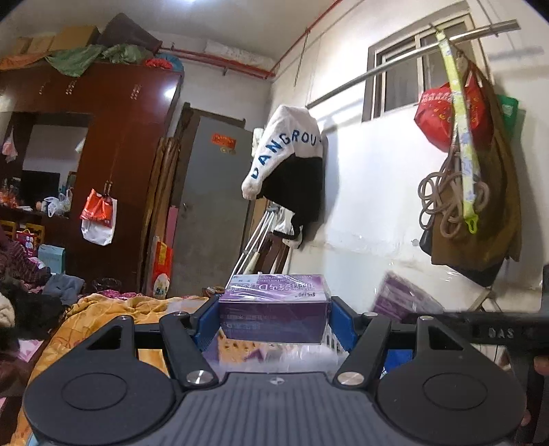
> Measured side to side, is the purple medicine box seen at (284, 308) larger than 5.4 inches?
no
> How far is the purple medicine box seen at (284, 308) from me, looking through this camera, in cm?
roughly 13.1 centimetres
